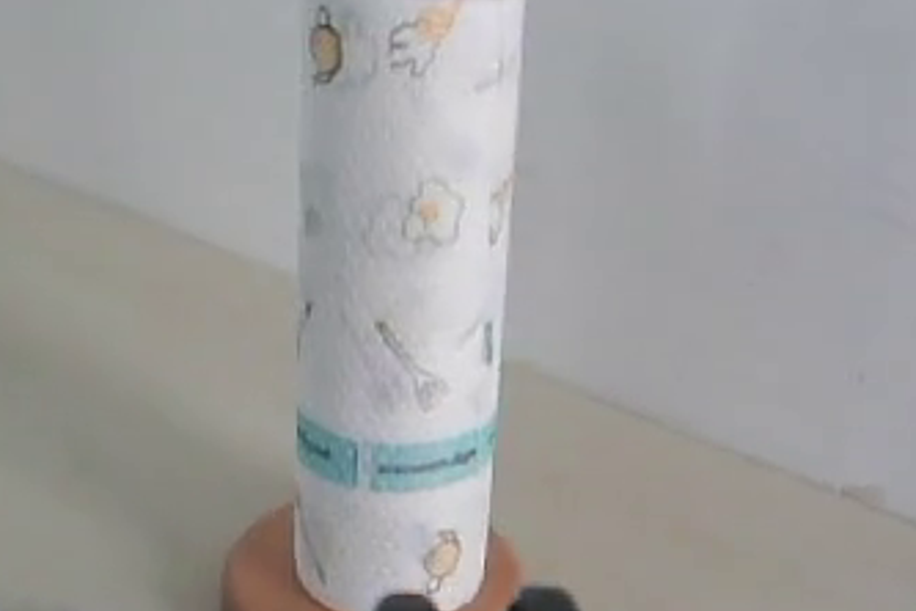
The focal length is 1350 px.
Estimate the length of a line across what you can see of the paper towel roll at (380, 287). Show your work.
Physical size: about 7.6 cm
Edge pixels: (300, 286), (504, 290)
Apparent size = sqrt((504 - 300)^2 + (290 - 286)^2) = 204 px
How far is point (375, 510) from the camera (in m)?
0.52
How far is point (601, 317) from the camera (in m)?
0.76
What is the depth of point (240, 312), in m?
0.85
